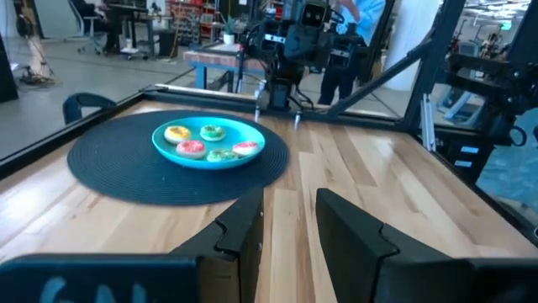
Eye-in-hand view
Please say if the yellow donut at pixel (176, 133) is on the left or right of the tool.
left
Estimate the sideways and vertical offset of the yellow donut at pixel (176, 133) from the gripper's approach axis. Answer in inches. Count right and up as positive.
(-7.4, -3.3)
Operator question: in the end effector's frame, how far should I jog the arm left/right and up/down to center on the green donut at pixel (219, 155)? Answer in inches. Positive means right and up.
(-3.8, -3.9)
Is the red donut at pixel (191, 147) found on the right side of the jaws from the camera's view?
Nope.
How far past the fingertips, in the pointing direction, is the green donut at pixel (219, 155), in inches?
12.8
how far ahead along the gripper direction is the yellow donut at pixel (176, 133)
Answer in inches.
15.6
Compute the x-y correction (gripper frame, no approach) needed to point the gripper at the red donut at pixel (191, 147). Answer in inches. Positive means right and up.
(-5.9, -3.7)
